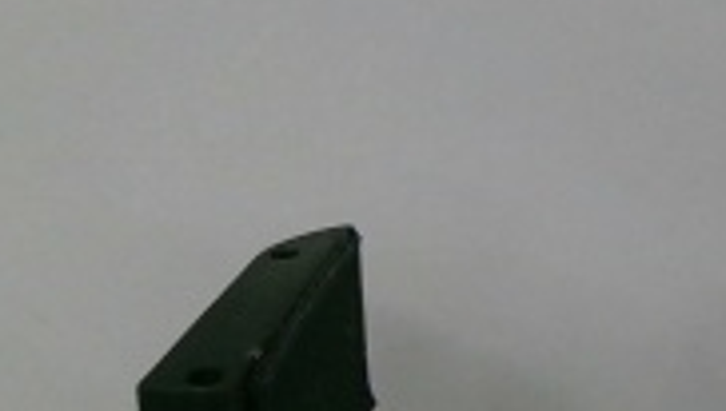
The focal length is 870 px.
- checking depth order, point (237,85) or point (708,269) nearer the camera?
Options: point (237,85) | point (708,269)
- point (708,269)
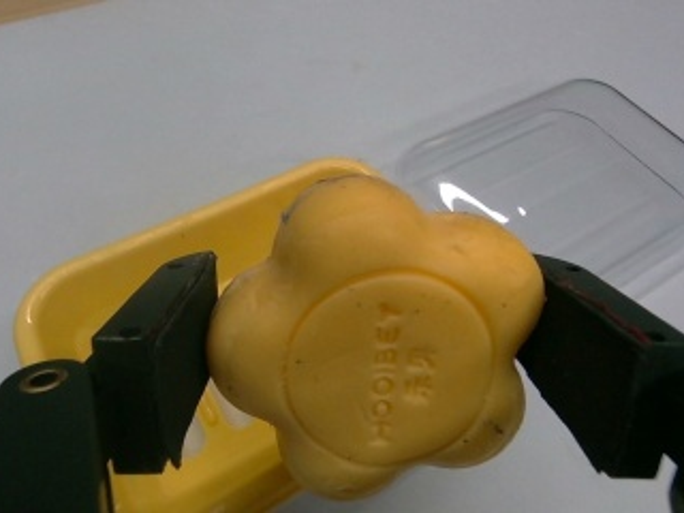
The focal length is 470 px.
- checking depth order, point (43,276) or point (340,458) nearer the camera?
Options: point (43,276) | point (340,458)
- point (340,458)
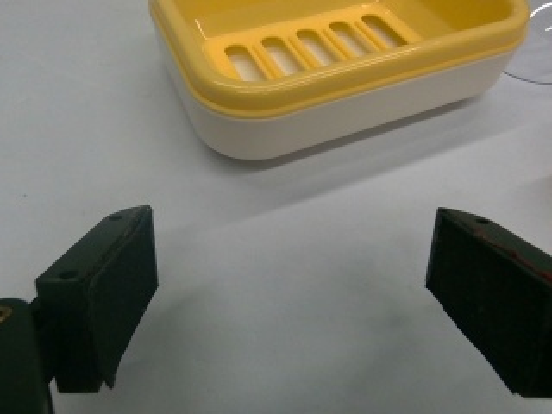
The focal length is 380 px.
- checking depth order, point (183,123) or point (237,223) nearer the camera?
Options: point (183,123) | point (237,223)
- point (237,223)
